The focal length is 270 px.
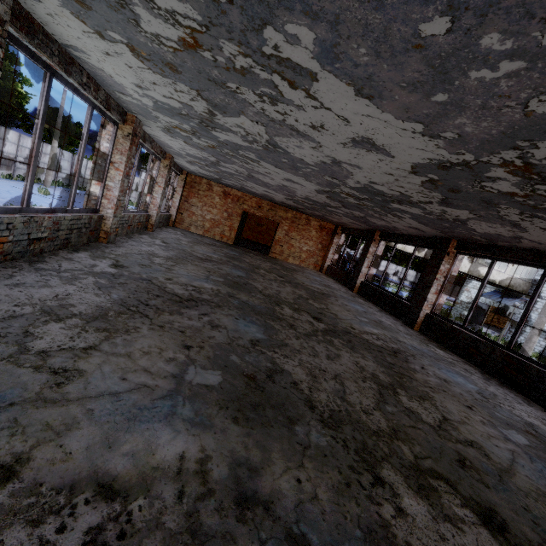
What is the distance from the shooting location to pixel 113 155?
261 inches

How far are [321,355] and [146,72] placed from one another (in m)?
4.94

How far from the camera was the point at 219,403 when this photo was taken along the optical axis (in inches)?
101

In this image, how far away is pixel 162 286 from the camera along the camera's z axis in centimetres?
526

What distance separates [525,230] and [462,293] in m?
29.4

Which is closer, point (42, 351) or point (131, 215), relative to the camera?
point (42, 351)

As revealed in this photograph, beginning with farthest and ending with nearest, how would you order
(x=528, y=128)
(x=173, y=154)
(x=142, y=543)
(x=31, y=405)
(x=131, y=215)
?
(x=173, y=154) > (x=131, y=215) > (x=528, y=128) > (x=31, y=405) > (x=142, y=543)

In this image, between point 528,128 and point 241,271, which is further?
point 241,271

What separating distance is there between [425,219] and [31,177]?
837 centimetres

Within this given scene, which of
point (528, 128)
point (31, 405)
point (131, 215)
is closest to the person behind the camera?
point (31, 405)

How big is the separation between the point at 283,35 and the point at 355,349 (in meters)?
4.87

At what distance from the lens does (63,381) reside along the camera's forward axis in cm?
222

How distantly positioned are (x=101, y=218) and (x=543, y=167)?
8098 millimetres

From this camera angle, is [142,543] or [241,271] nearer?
[142,543]

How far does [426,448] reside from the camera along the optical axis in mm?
2955

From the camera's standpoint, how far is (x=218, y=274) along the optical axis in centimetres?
780

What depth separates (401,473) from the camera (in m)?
2.46

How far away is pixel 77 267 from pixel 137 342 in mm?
2642

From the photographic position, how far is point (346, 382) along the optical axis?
12.6ft

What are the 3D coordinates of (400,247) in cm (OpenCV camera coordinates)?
(978, -193, 2094)

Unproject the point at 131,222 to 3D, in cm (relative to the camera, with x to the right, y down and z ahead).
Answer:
(-472, -170, 912)

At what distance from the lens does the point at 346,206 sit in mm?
9195

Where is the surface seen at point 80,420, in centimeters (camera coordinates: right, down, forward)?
(-137, 105, 194)
